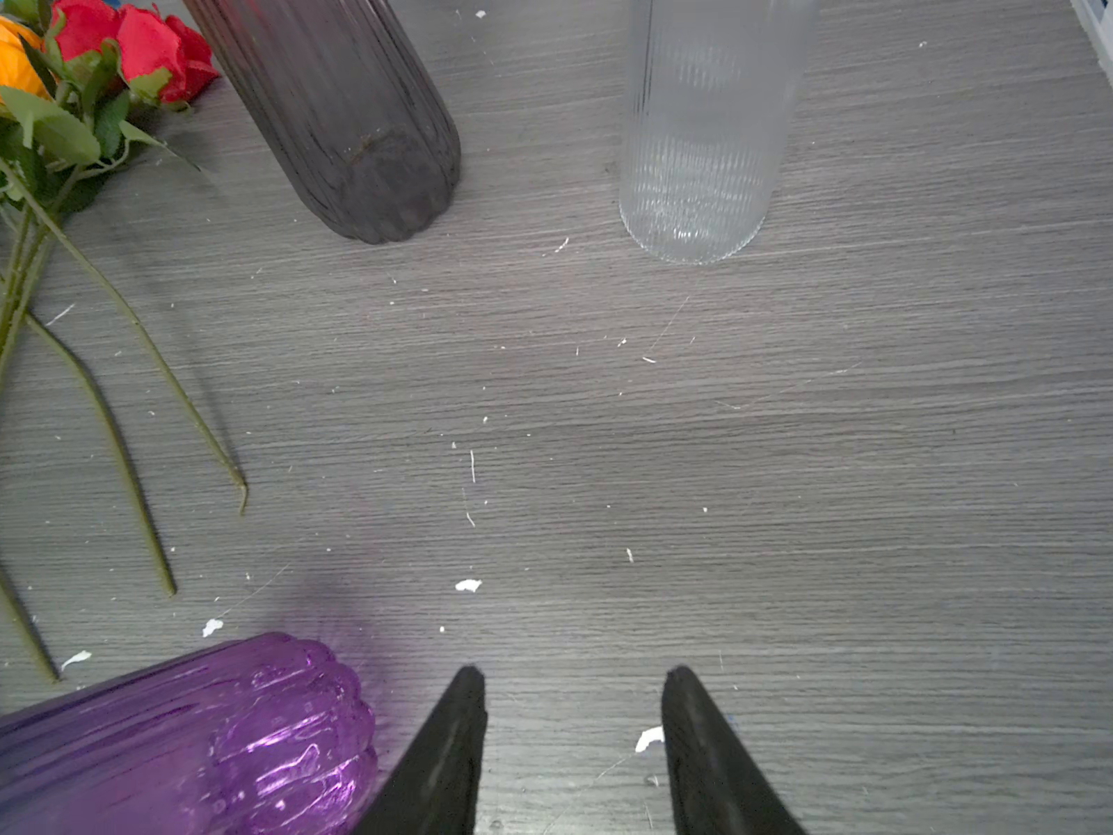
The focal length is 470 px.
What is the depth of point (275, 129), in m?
0.231
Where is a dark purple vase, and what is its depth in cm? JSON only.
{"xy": [343, 122], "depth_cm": 22.9}
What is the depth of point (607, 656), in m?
0.215
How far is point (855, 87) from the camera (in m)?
0.292
